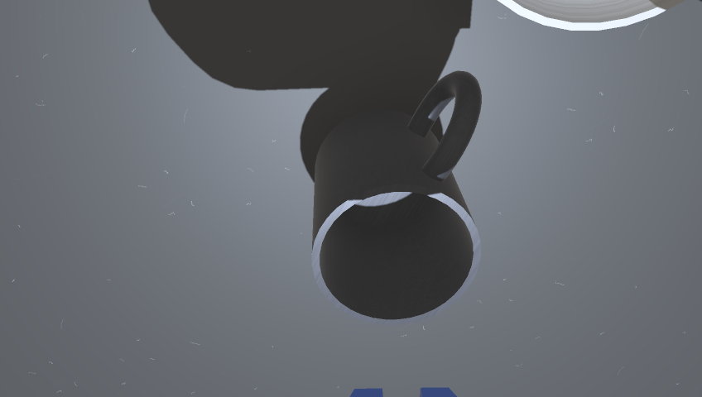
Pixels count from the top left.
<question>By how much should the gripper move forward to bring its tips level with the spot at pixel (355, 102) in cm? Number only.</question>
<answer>16.9</answer>
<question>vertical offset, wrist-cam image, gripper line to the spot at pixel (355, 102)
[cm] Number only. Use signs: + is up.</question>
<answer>+1.0</answer>
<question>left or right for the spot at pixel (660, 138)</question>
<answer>right</answer>
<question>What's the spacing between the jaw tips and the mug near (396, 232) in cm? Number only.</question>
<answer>16.5</answer>
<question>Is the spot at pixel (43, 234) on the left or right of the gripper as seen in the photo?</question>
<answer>left</answer>
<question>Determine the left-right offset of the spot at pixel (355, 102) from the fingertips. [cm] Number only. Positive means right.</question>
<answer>-0.9</answer>
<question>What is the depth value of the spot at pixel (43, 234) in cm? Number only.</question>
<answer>30.2</answer>
